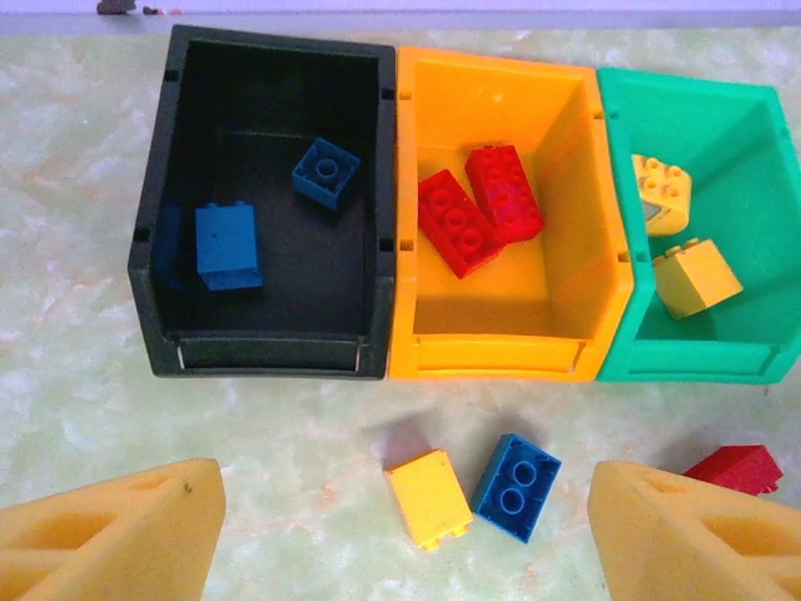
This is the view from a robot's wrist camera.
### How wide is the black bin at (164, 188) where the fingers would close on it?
Around 0.119 metres

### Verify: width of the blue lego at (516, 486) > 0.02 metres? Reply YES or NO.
YES

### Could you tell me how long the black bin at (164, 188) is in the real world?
Around 0.182 metres

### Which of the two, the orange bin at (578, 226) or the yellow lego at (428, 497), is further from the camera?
The orange bin

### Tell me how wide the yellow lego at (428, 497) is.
Around 0.034 metres

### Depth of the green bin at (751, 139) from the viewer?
Around 0.313 metres

